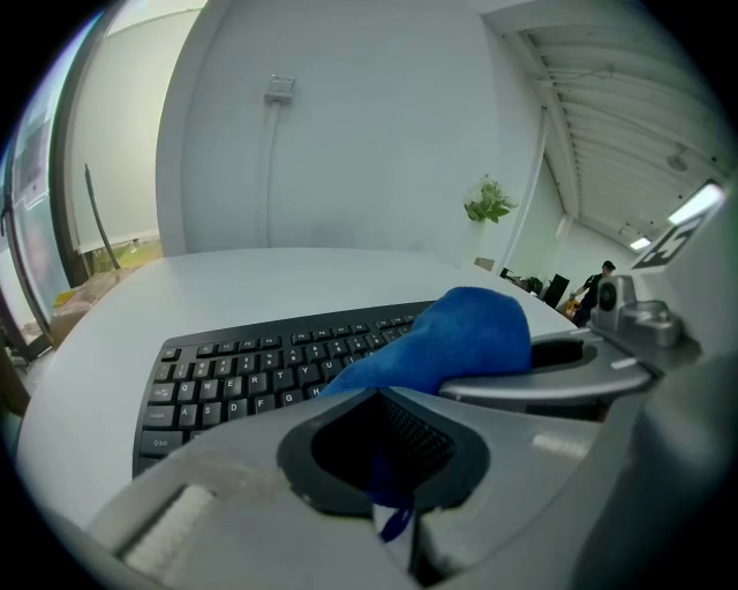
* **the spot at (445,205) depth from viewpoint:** 32in
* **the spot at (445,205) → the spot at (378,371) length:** 37in
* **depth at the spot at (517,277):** 89in
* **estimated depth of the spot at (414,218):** 30in
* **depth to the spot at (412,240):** 32in
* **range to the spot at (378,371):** 4in
